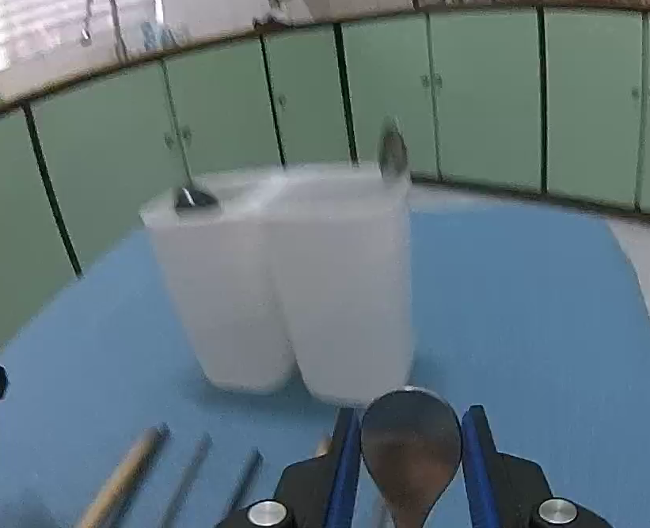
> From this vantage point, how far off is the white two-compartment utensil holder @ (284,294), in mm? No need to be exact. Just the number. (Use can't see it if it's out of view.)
257
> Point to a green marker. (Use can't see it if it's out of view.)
can't see it
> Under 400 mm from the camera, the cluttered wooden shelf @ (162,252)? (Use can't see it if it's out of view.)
can't see it
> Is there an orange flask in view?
no
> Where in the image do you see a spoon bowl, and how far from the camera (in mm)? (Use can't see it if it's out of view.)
(391,150), 250 mm
